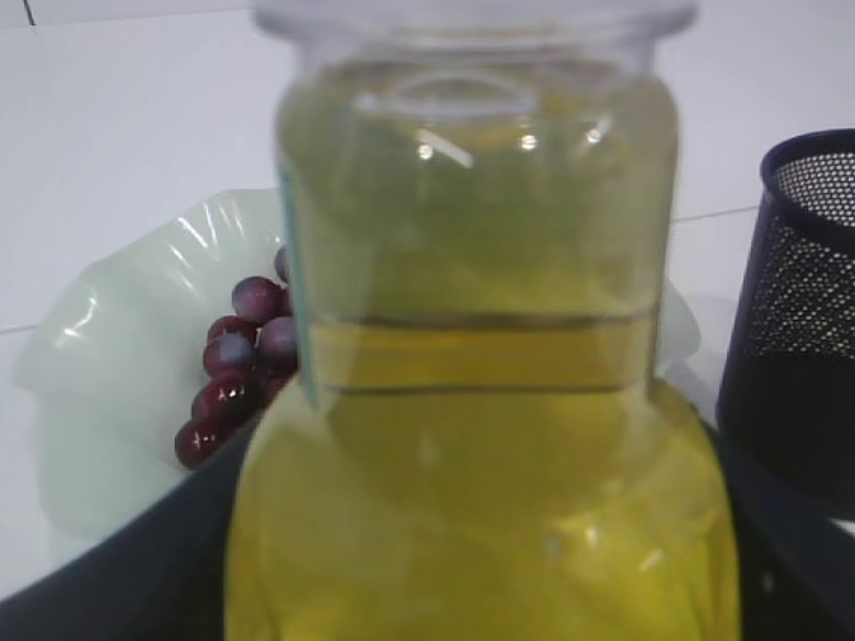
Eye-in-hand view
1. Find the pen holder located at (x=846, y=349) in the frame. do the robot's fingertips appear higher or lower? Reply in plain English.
In the frame, the robot's fingertips appear lower than the pen holder located at (x=846, y=349).
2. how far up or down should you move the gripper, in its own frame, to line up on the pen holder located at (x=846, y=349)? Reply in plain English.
Go 27 millimetres down.
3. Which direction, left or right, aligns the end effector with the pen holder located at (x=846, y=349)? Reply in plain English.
The answer is right.
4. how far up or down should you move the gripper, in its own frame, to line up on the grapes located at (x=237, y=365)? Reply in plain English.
You'd move 57 millimetres down.
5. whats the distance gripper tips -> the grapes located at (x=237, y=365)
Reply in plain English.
The grapes located at (x=237, y=365) are 168 millimetres away.
